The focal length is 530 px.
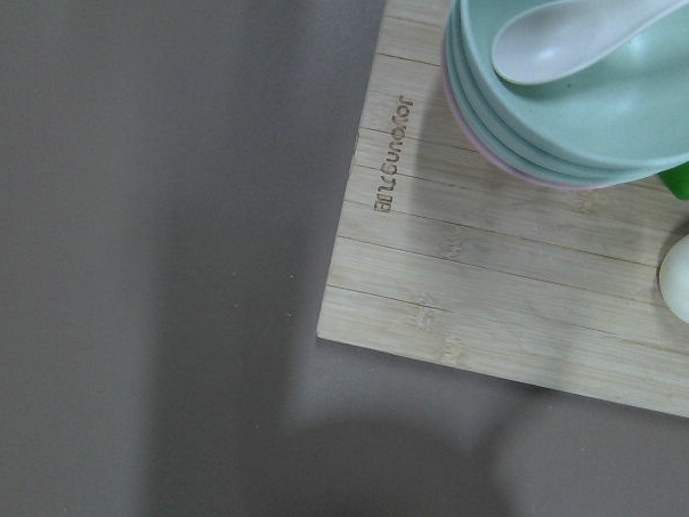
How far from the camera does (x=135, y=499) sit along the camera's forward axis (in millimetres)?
352

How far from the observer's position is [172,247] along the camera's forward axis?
342 mm

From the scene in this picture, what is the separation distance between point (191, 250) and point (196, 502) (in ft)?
0.55

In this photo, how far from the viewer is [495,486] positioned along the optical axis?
34.1cm

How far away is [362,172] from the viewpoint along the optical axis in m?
0.32

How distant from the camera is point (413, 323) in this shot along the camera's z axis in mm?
323

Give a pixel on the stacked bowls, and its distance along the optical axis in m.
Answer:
[593, 116], 0.255 m

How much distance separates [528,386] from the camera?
33.6 cm

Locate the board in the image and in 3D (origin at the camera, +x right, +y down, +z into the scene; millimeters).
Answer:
(491, 298), at (89, 24, 321)

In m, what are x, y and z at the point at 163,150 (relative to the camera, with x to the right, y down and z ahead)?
(-0.116, -0.070, 0.339)

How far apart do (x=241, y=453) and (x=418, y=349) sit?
137mm

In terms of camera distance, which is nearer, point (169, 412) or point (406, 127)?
point (406, 127)

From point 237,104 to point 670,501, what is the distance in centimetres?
37.6

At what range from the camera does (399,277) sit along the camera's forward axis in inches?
12.69

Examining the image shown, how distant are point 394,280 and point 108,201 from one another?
0.19 metres

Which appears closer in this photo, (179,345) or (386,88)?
(386,88)

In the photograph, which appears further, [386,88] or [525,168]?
[386,88]

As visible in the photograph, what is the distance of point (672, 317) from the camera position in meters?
0.32

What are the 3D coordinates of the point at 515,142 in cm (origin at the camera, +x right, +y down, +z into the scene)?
(7.3, -5.0, 22.8)
